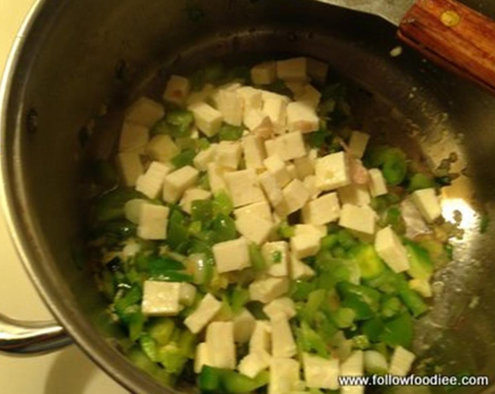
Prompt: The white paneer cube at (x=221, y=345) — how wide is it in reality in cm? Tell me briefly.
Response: I'd say 1.1 centimeters.

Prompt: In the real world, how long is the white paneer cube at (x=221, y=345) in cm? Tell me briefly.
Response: I make the white paneer cube at (x=221, y=345) about 1.8 centimeters.

